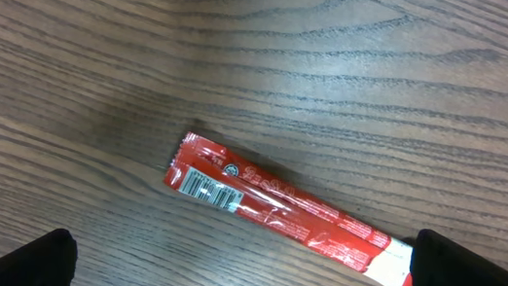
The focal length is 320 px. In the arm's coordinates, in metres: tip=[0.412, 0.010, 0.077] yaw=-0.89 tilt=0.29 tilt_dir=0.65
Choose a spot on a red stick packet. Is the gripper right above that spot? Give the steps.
Red stick packet: pixel (197, 178)
Spot straight below the gripper: (235, 176)
Error right in the picture ≈ -0.020 m
Error up in the picture ≈ -0.001 m
Picture right, in the arm's axes = (cos(yaw), sin(yaw)) = (cos(-0.89), sin(-0.89)) = (0.629, -0.777)
Picture up, in the arm's axes = (-sin(yaw), cos(yaw)) = (0.777, 0.629)
Move = error right · picture right + error up · picture up = -0.020 · (0.629, -0.777) + (-0.001) · (0.777, 0.629) = (-0.013, 0.015) m
New position = tip + move = (0.412, 0.010) + (-0.013, 0.015) = (0.399, 0.025) m
Length of the move = √((-0.013)² + 0.015²) = 0.01985 m
Lined up (within 0.02 m)? 0.01985 < 0.02, so yes
